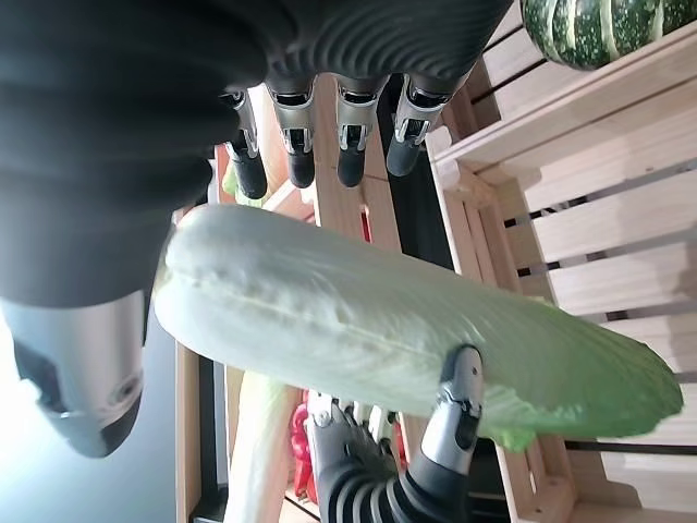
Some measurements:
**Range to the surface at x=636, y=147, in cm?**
43.5 cm.

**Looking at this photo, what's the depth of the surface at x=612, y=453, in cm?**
42.2 cm.

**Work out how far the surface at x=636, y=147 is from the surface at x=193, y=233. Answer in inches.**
21.7 in.

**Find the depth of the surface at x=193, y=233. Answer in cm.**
14.1 cm.

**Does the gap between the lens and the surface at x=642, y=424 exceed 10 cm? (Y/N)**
Y.

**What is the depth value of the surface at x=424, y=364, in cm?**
16.4 cm.

